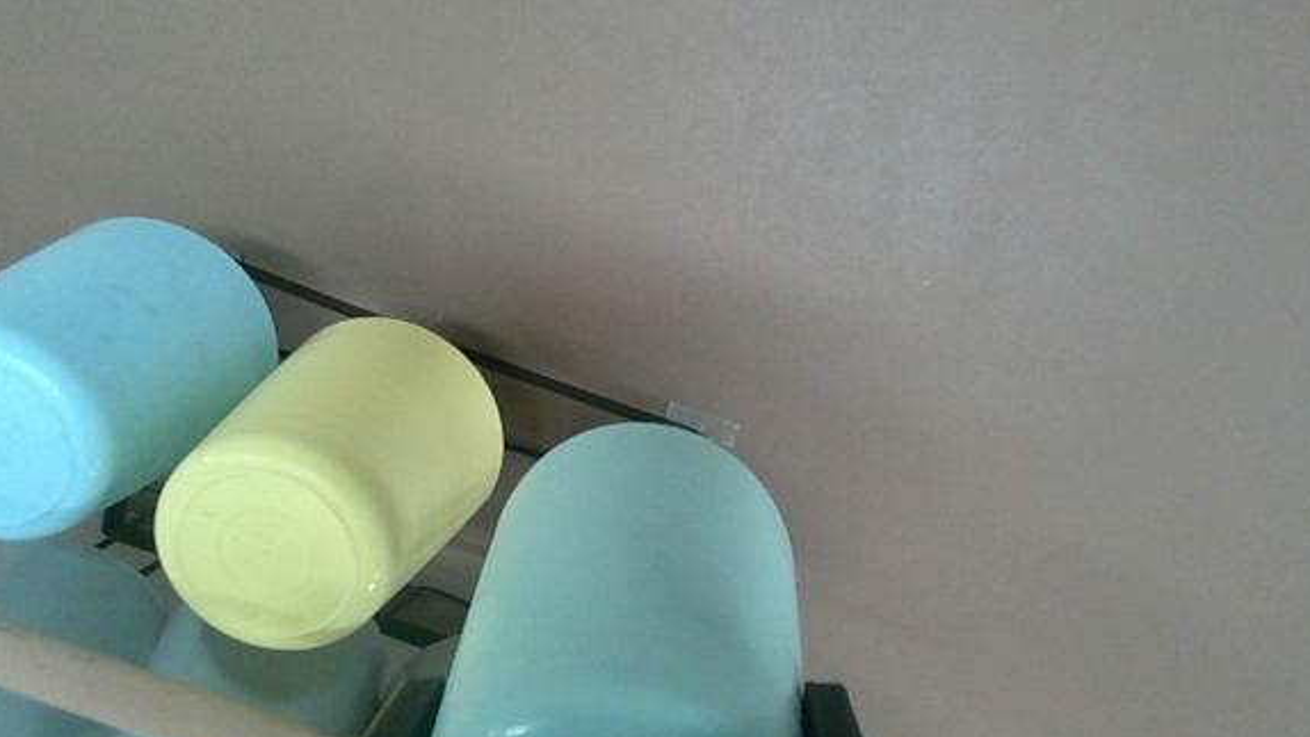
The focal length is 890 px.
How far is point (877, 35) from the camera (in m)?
0.32
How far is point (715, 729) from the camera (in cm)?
12.1
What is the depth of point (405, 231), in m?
0.35
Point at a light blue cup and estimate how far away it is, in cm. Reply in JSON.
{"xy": [101, 354], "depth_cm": 21.3}
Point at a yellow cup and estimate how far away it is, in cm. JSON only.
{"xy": [359, 455], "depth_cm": 20.5}
